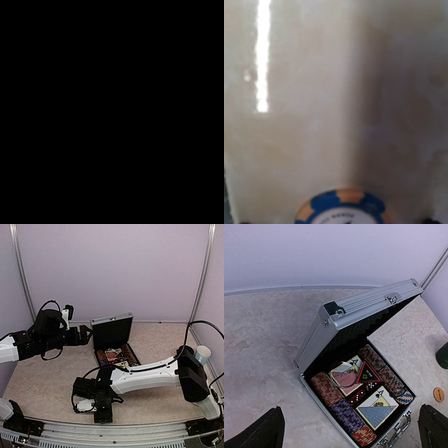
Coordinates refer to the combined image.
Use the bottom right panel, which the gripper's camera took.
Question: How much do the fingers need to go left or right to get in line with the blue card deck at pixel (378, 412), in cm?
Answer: Right by 6.5 cm

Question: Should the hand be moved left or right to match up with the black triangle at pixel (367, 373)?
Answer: Right

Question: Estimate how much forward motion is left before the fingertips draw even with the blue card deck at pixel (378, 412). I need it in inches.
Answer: 6.3 in

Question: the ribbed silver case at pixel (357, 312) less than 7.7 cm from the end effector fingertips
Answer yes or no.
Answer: No

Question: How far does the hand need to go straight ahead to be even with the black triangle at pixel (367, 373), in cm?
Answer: 23.6 cm

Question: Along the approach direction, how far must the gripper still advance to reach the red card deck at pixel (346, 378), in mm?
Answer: 214 mm

